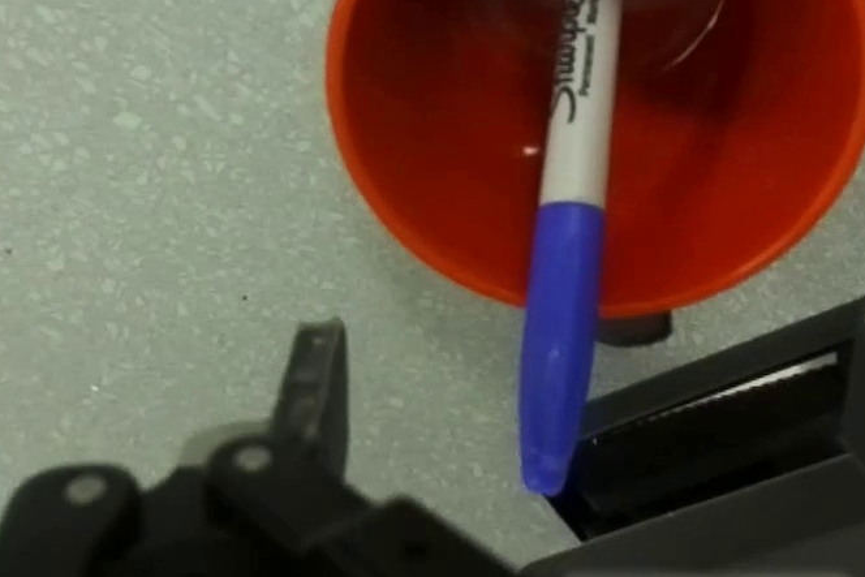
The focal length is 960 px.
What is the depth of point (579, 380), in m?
0.17
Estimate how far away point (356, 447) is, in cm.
34.0
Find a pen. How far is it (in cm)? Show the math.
Pixel: (568, 289)
Opposite edges: (535, 214), (603, 221)
Apparent span = sqrt((603 - 535)**2 + (221 - 214)**2) = 68 px
True span ~ 1.2 cm
Depth = focal length * true span / apparent span = 960 * 1.2 / 68 = 16.9 cm
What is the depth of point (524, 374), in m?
0.17
